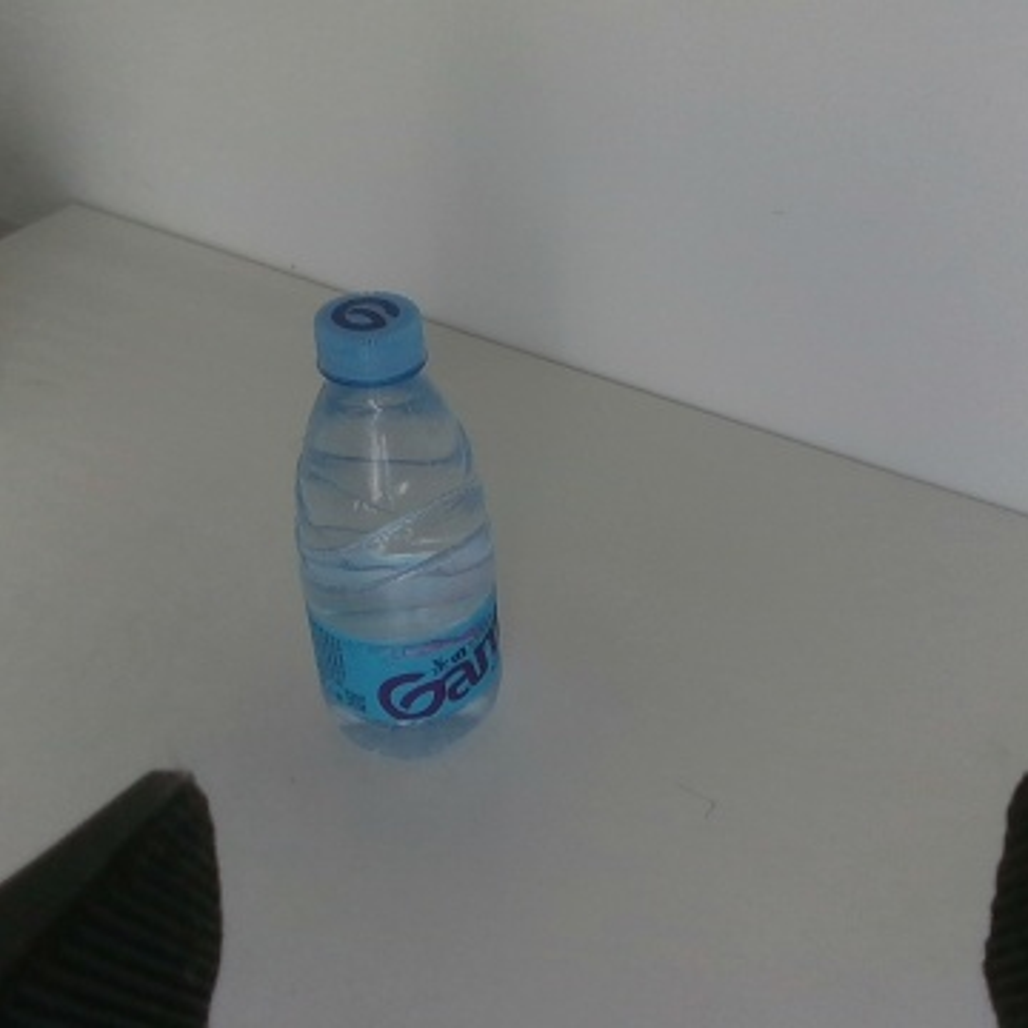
How wide is the blue cap from the gripper's point of view?
Answer: 29 mm.
What distance separates the blue cap from the camera?
a. 371 mm
b. 249 mm
c. 112 mm
d. 167 mm
Answer: a
The bottle less wide than 100 mm?
a. No
b. Yes
Answer: b
How far is it from the bottle at pixel [392, 526] over to the blue cap at pixel [366, 326]?
a. 123 mm
b. 250 mm
c. 30 mm
d. 60 mm
Answer: d
